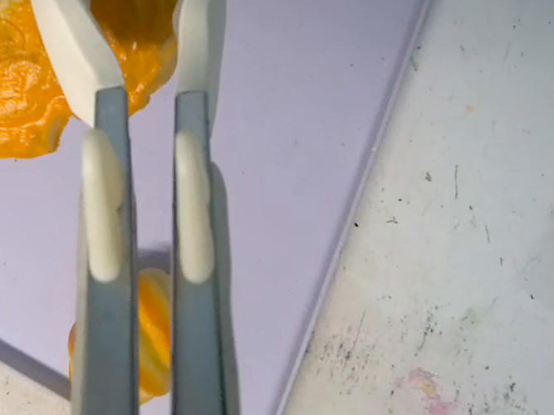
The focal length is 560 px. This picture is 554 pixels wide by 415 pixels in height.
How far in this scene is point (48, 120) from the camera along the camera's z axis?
14.7cm

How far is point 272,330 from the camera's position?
0.352m

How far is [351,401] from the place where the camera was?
351 mm

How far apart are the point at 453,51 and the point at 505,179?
7.8 cm

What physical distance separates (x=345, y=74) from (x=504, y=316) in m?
0.156

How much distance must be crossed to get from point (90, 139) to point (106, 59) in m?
0.024

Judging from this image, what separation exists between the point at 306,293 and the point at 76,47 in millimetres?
263

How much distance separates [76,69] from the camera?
0.358 feet

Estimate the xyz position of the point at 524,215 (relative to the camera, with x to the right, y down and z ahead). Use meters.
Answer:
(0.133, 0.002, 0.363)

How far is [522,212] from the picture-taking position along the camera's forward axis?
0.363m

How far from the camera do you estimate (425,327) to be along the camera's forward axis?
0.356 metres

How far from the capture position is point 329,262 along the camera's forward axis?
13.96 inches

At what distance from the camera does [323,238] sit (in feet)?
1.173

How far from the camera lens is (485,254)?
361 mm

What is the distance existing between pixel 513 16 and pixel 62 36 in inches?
12.98

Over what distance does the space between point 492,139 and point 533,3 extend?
83 mm

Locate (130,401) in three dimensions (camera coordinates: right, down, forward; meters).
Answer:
(-0.020, 0.024, 0.073)

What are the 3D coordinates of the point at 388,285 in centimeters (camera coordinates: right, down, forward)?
(5.9, 4.1, 35.8)
